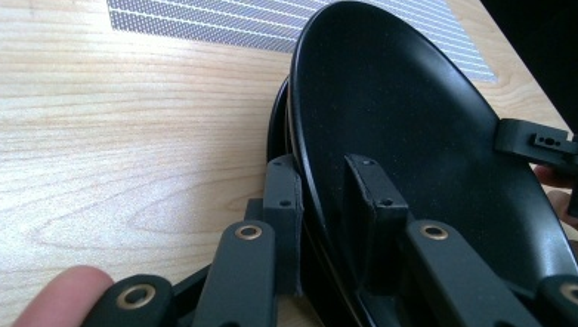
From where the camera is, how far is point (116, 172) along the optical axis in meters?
0.126

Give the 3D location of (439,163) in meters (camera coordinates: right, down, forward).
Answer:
(0.094, 0.000, 0.198)

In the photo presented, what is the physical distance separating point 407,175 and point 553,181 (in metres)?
0.149

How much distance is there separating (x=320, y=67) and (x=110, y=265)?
11.9 centimetres

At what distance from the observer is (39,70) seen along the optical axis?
12.8 cm

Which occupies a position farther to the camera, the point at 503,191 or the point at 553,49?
the point at 553,49

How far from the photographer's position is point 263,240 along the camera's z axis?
0.218ft

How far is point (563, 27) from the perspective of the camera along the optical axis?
98.8cm

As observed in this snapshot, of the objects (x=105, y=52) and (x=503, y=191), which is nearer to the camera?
(x=105, y=52)

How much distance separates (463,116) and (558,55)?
1.139m

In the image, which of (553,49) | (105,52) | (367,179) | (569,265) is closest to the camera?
(367,179)

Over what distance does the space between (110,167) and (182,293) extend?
81 millimetres

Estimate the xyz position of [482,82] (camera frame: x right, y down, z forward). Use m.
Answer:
(0.242, -0.102, 0.396)

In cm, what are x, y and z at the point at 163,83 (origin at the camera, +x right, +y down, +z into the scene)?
(-6.0, -3.8, 15.5)

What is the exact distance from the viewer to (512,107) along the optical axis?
16.32 inches

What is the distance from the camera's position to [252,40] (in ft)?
0.662

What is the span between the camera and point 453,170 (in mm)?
200

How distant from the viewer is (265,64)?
198mm

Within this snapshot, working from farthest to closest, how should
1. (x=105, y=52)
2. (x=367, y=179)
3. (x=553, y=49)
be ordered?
(x=553, y=49), (x=105, y=52), (x=367, y=179)

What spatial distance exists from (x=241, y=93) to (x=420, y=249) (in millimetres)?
138

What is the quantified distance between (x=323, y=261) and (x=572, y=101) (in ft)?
4.322

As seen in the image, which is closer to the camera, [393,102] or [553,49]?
[393,102]

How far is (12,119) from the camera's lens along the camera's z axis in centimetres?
11.6
